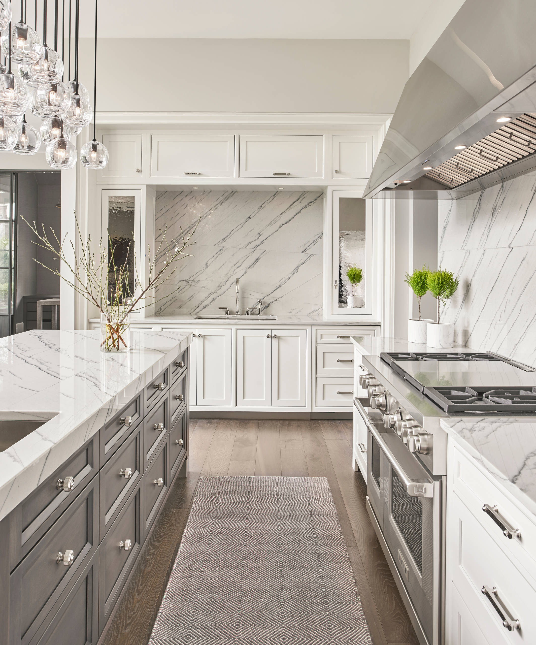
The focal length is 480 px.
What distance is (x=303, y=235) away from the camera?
4.60 metres

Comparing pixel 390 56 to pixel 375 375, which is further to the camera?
pixel 390 56

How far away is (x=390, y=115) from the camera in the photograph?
388cm

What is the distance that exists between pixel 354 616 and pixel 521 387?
100 cm

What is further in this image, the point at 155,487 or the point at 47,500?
the point at 155,487

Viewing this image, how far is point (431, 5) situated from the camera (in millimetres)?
3344

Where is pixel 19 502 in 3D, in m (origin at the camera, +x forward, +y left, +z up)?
(0.87, 0.46, -0.33)

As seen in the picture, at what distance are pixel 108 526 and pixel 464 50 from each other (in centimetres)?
177

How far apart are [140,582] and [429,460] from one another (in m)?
1.28

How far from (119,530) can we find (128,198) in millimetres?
3165

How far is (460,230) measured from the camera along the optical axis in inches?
107

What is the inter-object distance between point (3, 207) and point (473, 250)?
198 inches

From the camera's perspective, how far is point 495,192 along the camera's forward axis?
7.55 feet

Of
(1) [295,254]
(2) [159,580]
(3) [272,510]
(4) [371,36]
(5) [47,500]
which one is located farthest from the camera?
(1) [295,254]

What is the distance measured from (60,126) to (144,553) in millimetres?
1875

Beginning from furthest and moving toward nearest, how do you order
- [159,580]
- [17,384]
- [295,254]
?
[295,254] → [159,580] → [17,384]

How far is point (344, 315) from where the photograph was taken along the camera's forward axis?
4.13m

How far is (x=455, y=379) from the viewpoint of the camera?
177 centimetres

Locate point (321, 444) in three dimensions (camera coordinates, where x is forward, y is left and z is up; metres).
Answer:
(3.56, -0.40, -0.91)

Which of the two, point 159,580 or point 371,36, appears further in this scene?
point 371,36

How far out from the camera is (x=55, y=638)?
111 cm

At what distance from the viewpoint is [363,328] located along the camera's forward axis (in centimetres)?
405

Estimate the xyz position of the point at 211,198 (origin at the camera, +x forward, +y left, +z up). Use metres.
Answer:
(4.60, 0.54, 1.20)
